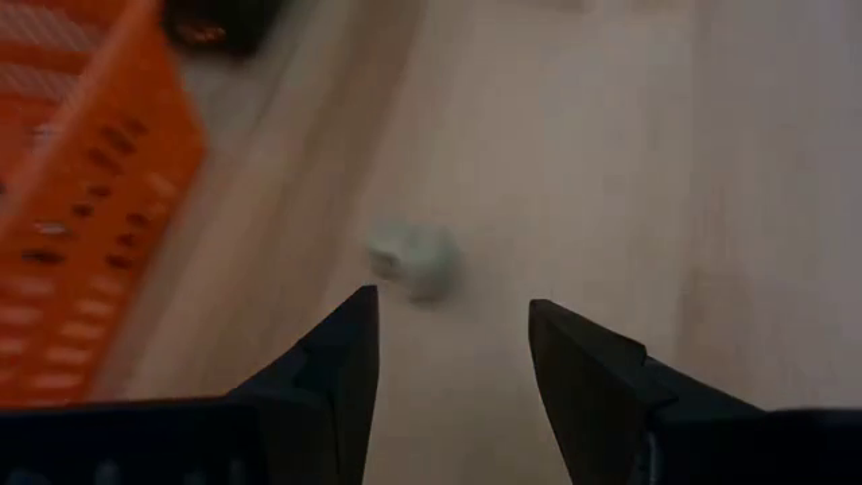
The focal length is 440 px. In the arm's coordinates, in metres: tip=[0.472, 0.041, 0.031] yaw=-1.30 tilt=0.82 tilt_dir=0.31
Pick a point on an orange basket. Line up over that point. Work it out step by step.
Orange basket: at (74, 189)
Spot straight below the gripper: (471, 349)
Error right in the image ≈ -0.099 m
Error up in the image ≈ 0.029 m
Image right, in the arm's axes = (cos(yaw), sin(yaw)) = (cos(-1.30), sin(-1.30)) = (0.267, -0.964)
Image up, in the arm's axes = (-sin(yaw), cos(yaw)) = (0.964, 0.267)
Move = error right × image right + error up × image up = -0.099 × (0.267, -0.964) + 0.029 × (0.964, 0.267) = (0.002, 0.103) m
Goal = tip + move = (0.472, 0.041) + (0.002, 0.103) = (0.474, 0.144) m
Distance to move = √(0.002² + 0.103²) = 0.103 m
Lined up already (within 0.02 m)? 0.103 ≥ 0.02, so no
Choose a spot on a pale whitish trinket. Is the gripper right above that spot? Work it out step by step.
Pale whitish trinket: at (416, 259)
Spot straight below the gripper: (471, 349)
Error right in the image ≈ -0.016 m
Error up in the image ≈ 0.027 m
Image right, in the arm's axes = (cos(yaw), sin(yaw)) = (cos(-1.30), sin(-1.30)) = (0.267, -0.964)
Image up, in the arm's axes = (-sin(yaw), cos(yaw)) = (0.964, 0.267)
Move = error right × image right + error up × image up = -0.016 × (0.267, -0.964) + 0.027 × (0.964, 0.267) = (0.022, 0.023) m
Goal = tip + move = (0.472, 0.041) + (0.022, 0.023) = (0.494, 0.064) m
Distance to move = √(0.022² + 0.023²) = 0.032 m
Lined up (within 0.02 m)? 0.032 ≥ 0.02, so no
